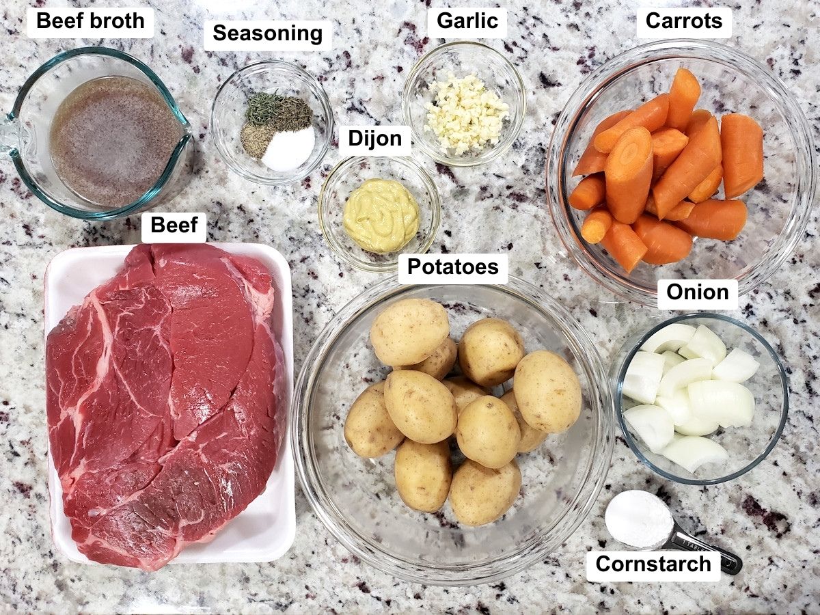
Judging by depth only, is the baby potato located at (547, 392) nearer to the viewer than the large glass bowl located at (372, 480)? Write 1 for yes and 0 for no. 1
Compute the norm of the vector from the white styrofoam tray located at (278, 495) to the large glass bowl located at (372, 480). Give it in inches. 2.7 in
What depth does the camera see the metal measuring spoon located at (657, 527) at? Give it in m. Looks like 0.656 m.
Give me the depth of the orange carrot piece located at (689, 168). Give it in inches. Somewhere near 23.0 in.
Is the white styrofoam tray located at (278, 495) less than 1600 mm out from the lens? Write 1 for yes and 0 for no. 1
